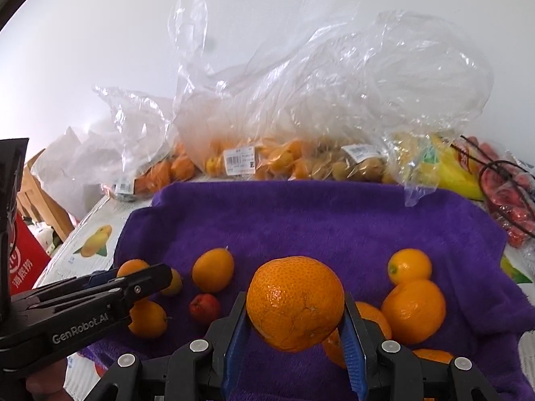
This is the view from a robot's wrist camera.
<question>In a mirror-image copy of the picture, is the big orange at 295,295 farther right than the smaller orange at 410,264?</question>
<answer>yes</answer>
<question>Would `dist(the big orange at 295,295) < dist(the smaller orange at 410,264)` evaluate to true, with dist measured from the camera?</question>
<answer>yes</answer>
<question>Tracing a straight line with your finger from the smaller orange at 410,264 toward the big orange at 295,295, do you move right or left?</question>
<answer>left</answer>
<question>In a depth image where larger numbers mean farther from the camera, which would have the larger value, the smaller orange at 410,264 or the big orange at 295,295?</question>
<answer>the smaller orange</answer>
